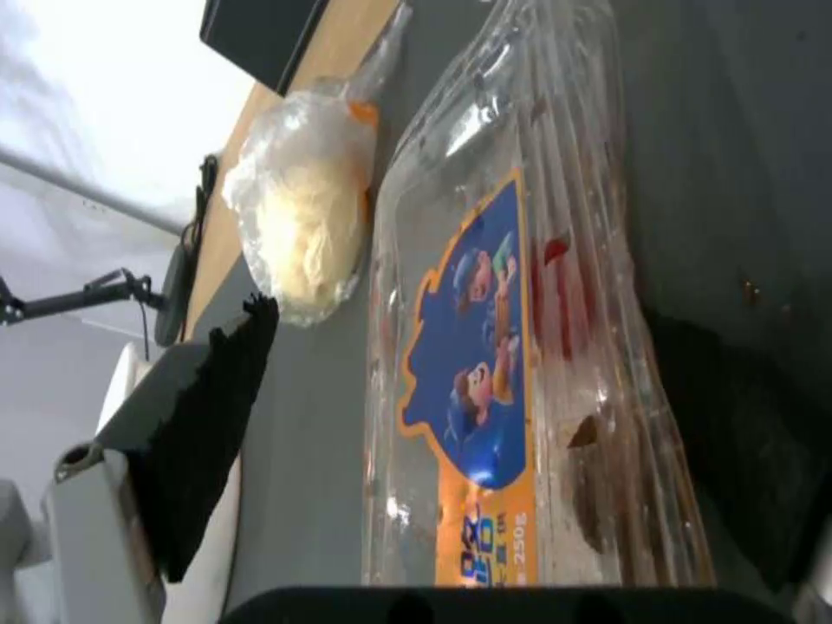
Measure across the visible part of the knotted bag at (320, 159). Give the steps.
True size ≈ 8.2 cm
Edges: (244, 145), (374, 170)
Apparent size = √((374 - 244)² + (170 - 145)²) = 132 px
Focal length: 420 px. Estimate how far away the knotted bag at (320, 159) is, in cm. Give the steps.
Depth = focal length × true size / apparent size = 420 × 8.2 / 132 = 26.1 cm
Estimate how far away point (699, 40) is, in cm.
13.0
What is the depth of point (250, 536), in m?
0.308
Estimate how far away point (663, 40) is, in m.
0.138
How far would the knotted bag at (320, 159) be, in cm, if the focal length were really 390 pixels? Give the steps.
Depth = focal length × true size / apparent size = 390 × 8.2 / 132 = 24.2 cm
